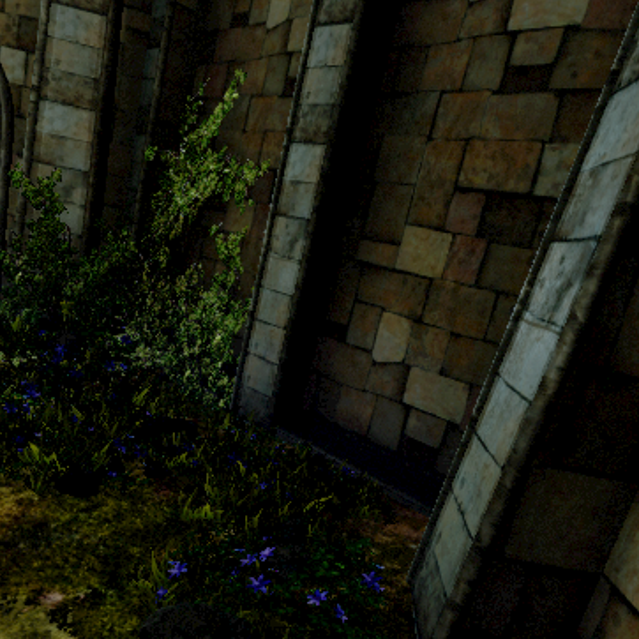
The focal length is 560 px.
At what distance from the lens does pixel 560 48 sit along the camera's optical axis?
4980 millimetres

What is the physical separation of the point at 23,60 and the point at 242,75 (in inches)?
129

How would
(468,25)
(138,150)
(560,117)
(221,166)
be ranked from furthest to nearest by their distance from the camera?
(138,150), (221,166), (468,25), (560,117)

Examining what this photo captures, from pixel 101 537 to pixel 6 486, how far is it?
97cm

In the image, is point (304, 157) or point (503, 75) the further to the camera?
point (304, 157)

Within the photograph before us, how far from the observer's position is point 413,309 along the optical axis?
5.64 m

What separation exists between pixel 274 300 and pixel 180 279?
7.89ft

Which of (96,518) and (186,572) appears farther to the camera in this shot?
(96,518)

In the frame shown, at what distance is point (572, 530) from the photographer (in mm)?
2677

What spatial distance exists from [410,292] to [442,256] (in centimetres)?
47

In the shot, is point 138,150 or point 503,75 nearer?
point 503,75

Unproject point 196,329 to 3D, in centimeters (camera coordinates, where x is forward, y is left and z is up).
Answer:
(825, 167, -22)

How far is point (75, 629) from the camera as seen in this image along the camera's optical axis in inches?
109

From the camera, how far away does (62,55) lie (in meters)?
8.34

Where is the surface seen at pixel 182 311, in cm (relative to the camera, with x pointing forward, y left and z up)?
(782, 175, 2)

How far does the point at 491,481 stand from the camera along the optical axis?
2796 millimetres

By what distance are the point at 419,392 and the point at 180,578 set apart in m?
2.95

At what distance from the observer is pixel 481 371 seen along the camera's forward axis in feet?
16.4

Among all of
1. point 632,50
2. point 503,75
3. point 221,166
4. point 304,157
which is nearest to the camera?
point 632,50

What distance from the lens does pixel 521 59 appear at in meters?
5.23

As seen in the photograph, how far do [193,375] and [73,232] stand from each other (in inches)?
106

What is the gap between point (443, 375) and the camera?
527cm

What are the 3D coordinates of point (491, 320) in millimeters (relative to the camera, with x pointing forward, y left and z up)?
(5006, -1570, -37)
